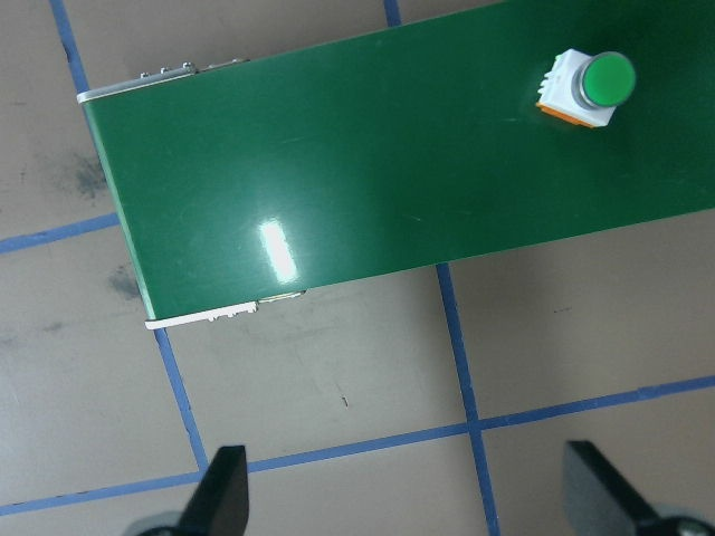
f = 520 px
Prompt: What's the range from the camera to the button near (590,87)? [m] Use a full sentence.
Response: The estimated depth of the button near (590,87) from the camera is 0.286 m.

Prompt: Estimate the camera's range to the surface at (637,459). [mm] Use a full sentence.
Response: In camera coordinates, the surface at (637,459) has a depth of 439 mm.

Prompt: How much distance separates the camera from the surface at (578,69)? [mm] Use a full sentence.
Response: The depth of the surface at (578,69) is 292 mm.

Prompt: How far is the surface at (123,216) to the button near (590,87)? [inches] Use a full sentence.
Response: The vector from the surface at (123,216) to the button near (590,87) has a length of 11.8 in.

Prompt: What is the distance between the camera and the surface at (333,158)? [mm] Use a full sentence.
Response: Relative to the camera, the surface at (333,158) sits at a depth of 332 mm.

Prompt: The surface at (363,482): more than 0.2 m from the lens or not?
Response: yep

